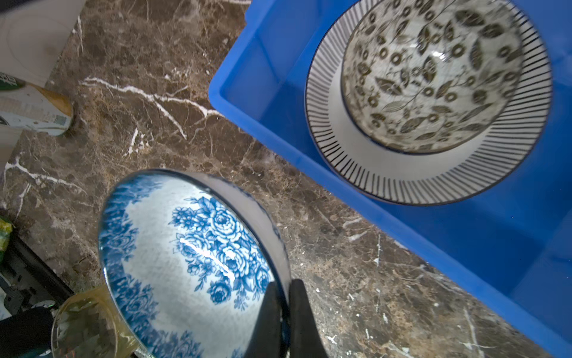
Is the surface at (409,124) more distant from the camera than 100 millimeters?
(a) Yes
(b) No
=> (a) Yes
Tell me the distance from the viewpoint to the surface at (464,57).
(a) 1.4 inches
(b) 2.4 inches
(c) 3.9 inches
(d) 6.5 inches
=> (d) 6.5 inches
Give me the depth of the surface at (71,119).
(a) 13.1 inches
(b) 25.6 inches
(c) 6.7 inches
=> (a) 13.1 inches
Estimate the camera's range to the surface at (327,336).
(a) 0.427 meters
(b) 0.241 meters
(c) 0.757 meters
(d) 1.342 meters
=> (b) 0.241 meters
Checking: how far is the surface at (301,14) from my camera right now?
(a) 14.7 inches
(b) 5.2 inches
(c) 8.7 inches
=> (c) 8.7 inches
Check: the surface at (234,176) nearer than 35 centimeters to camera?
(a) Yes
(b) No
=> (a) Yes
